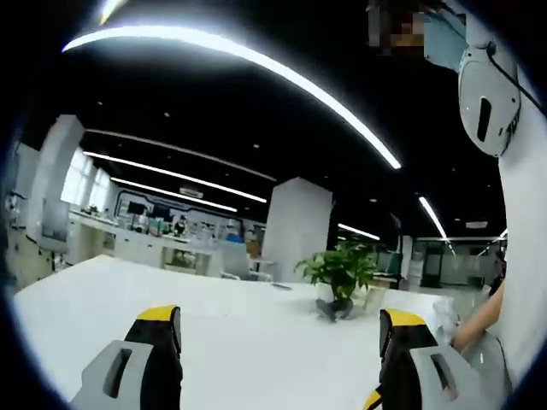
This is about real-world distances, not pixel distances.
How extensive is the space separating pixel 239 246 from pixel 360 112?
6.505 ft

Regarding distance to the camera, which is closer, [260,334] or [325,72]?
[260,334]

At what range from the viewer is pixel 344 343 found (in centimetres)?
43.0

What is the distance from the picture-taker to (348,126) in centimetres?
175.6

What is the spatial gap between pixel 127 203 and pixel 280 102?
13.242 ft

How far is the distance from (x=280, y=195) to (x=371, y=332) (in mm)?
3070

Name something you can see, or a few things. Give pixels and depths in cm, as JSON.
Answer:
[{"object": "plant", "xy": [341, 275], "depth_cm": 72.5}]

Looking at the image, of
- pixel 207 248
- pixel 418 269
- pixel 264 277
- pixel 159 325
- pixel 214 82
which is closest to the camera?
pixel 159 325

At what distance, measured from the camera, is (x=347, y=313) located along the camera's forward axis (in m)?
0.654

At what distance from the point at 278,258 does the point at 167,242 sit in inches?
70.46

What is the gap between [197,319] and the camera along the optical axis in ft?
1.473

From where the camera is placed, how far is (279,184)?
3.543 m

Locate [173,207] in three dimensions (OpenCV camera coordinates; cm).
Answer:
(-265.9, -29.5, 383.9)

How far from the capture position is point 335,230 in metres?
3.538

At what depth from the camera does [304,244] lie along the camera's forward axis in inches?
116.81

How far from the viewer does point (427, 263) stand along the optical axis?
175.00 inches

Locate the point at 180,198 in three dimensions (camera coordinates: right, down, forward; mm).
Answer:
(-2530, -510, 3955)

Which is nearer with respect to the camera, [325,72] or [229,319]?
[229,319]
